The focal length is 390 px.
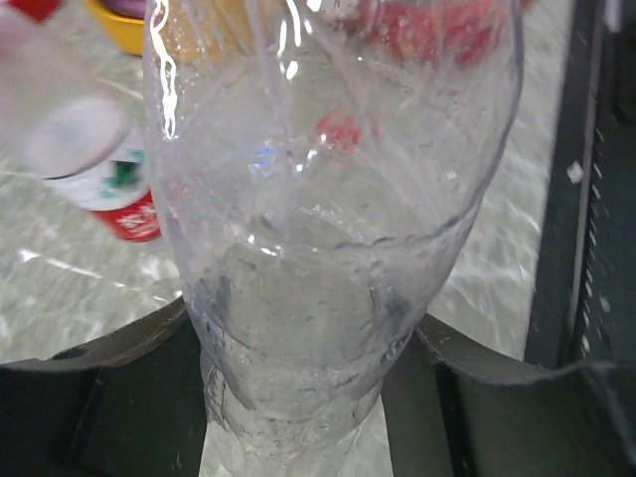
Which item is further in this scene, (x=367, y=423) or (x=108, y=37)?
(x=108, y=37)

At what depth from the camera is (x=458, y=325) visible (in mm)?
271

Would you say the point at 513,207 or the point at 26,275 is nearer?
the point at 513,207

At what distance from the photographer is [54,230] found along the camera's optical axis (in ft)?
1.18

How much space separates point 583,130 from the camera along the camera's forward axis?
329mm

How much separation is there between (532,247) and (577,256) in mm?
32

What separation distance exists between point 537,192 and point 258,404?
0.949 feet

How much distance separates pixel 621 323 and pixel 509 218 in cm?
10.0

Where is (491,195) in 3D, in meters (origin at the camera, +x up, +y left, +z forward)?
(0.037, -0.140, 0.311)

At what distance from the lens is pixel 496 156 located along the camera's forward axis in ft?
1.07

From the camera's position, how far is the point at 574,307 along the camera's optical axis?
0.876 feet

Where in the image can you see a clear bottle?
[328, 149]

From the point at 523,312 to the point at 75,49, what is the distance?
57.7 centimetres

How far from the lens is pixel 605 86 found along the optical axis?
34.5cm

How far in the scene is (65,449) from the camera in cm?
5.4

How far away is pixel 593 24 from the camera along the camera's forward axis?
14.98 inches

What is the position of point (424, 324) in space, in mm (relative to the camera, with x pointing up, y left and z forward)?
(-22, -28, 101)

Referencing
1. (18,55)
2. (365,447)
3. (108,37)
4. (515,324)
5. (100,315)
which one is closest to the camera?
(18,55)
